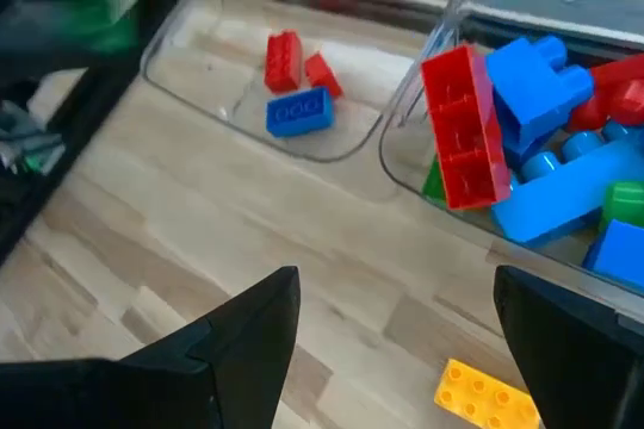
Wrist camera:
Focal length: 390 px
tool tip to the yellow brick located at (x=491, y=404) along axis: 9.8 cm
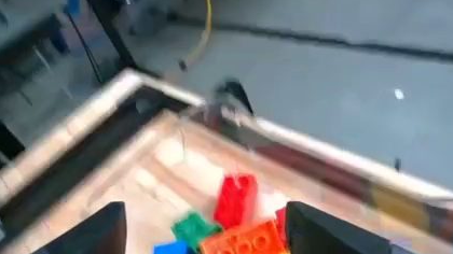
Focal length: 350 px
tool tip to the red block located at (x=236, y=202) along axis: 20.3 cm
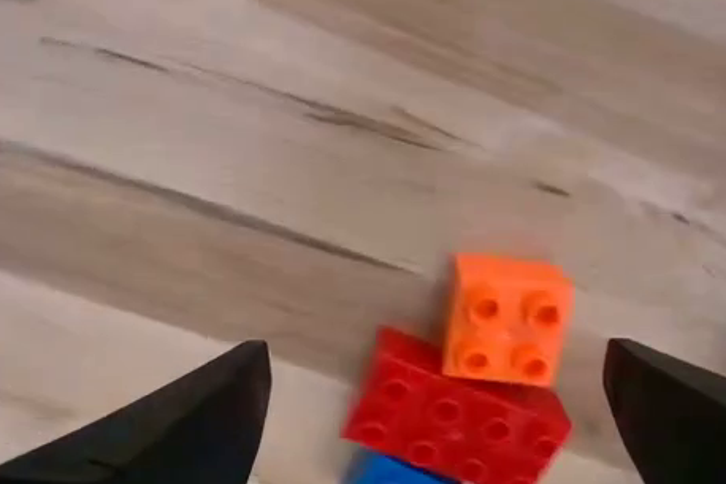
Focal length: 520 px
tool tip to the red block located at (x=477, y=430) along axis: 3.3 cm
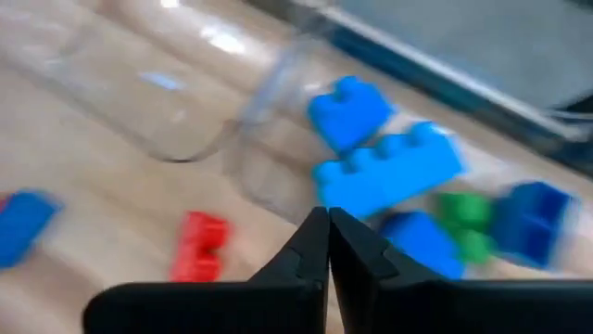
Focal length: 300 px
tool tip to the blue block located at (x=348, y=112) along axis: 18.0 cm
